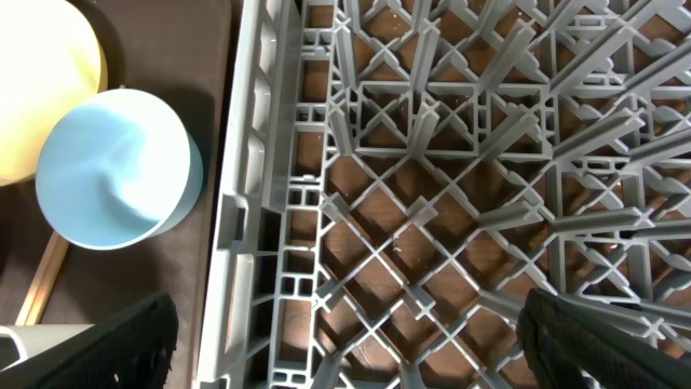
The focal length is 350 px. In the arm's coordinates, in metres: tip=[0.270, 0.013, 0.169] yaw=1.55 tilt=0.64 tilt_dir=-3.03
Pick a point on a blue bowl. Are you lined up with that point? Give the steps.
Blue bowl: at (121, 176)
Spot straight below the gripper: (365, 285)
Gap right in the image ≈ -0.208 m
Gap up in the image ≈ 0.087 m
Image right, in the arm's axes = (cos(yaw), sin(yaw)) = (cos(1.55), sin(1.55)) = (0.021, 1.000)
Image up, in the arm's axes = (-sin(yaw), cos(yaw)) = (-1.000, 0.021)
Move = gap right × image right + gap up × image up = -0.208 × (0.021, 1.000) + 0.087 × (-1.000, 0.021) = (-0.091, -0.206) m
Target = tip + move = (0.270, 0.013) + (-0.091, -0.206) = (0.179, -0.193) m
Distance to move = √((-0.091)² + (-0.206)²) = 0.225 m
Lined up (within 0.02 m)? 0.225 ≥ 0.02, so no
